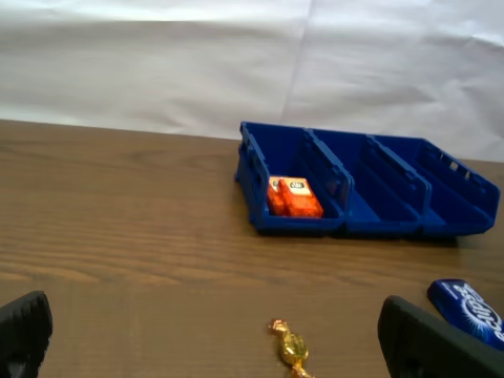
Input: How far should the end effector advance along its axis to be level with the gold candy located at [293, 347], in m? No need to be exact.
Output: 0.12 m.
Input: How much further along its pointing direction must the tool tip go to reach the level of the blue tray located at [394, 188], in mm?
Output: 327 mm.
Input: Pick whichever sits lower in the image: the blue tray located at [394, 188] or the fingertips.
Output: The fingertips.
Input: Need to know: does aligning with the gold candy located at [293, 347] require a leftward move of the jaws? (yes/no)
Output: No.
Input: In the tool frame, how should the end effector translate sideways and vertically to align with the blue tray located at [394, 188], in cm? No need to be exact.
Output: Right 21 cm, down 12 cm.
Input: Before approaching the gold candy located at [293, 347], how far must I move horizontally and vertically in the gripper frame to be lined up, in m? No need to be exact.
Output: Right 0.06 m, down 0.15 m.
